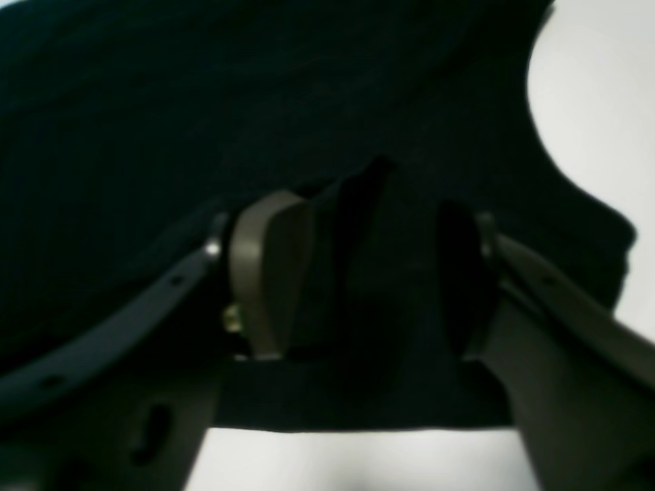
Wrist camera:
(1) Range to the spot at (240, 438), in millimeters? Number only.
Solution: 202
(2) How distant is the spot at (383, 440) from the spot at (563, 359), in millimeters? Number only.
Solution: 140
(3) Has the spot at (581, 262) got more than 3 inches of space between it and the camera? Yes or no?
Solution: yes
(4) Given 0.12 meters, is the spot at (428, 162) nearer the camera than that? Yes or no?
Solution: no
